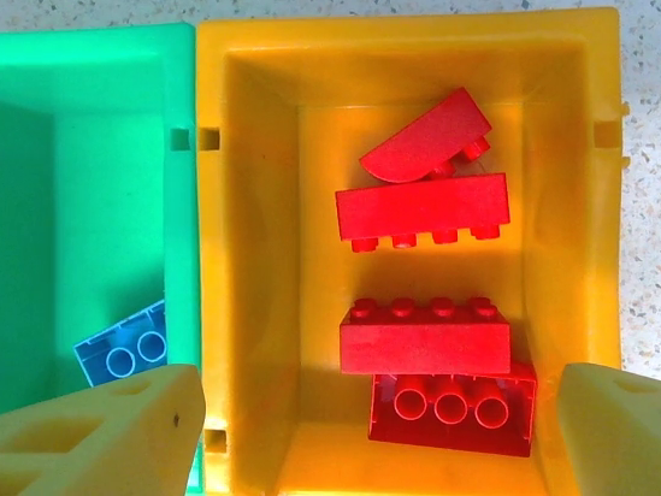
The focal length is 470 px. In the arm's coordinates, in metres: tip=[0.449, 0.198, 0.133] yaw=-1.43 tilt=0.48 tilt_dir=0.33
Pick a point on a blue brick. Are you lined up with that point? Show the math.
Blue brick: at (124, 346)
Where the gripper would land: (401, 302)
Gap right in the picture ≈ -0.119 m
Gap up in the picture ≈ -0.020 m
Picture right, in the arm's axes = (cos(yaw), sin(yaw)) = (cos(-1.43), sin(-1.43)) = (0.140, -0.990)
Picture up, in the arm's axes = (-sin(yaw), cos(yaw)) = (0.990, 0.140)
Move = gap right × picture right + gap up × picture up = -0.119 × (0.140, -0.990) + (-0.020) × (0.990, 0.140) = (-0.036, 0.115) m
Target = tip + move = (0.449, 0.198) + (-0.036, 0.115) = (0.413, 0.313) m
Distance to move = √((-0.036)² + 0.115²) = 0.121 m
Lined up (within 0.02 m)? 0.121 ≥ 0.02, so no
